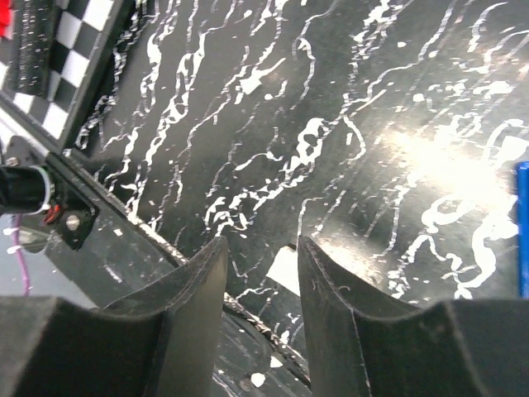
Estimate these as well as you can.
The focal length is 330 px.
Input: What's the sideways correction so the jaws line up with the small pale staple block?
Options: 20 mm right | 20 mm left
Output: 20 mm right
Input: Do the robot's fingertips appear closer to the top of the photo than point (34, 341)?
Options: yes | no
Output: yes
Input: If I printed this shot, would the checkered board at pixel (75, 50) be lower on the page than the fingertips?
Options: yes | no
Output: no
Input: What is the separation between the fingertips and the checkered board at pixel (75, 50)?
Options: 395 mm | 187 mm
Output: 395 mm
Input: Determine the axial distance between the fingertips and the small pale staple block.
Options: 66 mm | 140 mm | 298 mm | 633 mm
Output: 66 mm
